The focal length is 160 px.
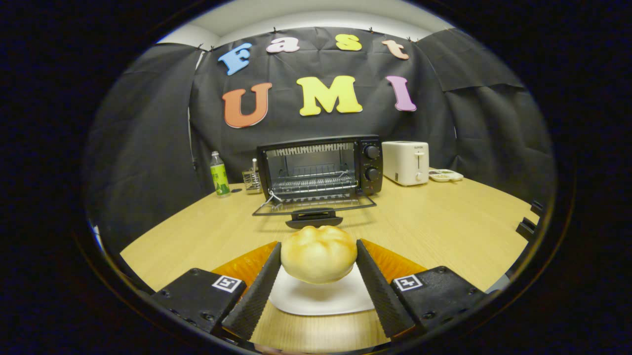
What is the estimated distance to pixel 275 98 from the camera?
0.756m

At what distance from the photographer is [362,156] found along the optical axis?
0.403 metres

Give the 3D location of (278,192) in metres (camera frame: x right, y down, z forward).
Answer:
(-0.124, 0.030, 0.476)

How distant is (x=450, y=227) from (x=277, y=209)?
16.66 inches

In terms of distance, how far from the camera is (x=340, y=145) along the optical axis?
40.9 cm

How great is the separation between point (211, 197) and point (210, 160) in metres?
0.352

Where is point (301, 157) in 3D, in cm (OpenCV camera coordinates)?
(-7.4, -12.3, 64.4)

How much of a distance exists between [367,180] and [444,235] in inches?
10.22

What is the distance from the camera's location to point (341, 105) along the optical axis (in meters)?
0.771

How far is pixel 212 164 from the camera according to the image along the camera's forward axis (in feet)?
1.747

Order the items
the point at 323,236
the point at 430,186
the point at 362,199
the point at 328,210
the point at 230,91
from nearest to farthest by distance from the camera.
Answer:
the point at 323,236, the point at 328,210, the point at 362,199, the point at 430,186, the point at 230,91

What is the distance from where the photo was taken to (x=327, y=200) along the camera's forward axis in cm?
45.5

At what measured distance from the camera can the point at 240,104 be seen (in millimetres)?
745

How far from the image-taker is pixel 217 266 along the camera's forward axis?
19.5 centimetres

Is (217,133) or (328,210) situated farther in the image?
(217,133)

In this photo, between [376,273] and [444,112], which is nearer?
[376,273]

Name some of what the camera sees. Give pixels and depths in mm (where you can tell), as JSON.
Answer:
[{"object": "small wire holder", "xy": [252, 180]}, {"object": "round golden bread bun", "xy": [318, 253], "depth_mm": 105}, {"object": "wooden table", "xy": [444, 222], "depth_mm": 257}, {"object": "black toaster oven", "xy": [321, 166], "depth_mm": 651}, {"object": "green-labelled bottle", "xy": [219, 174], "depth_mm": 543}, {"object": "small dish", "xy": [446, 175], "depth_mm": 501}]

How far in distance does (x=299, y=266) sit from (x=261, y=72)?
111.6cm
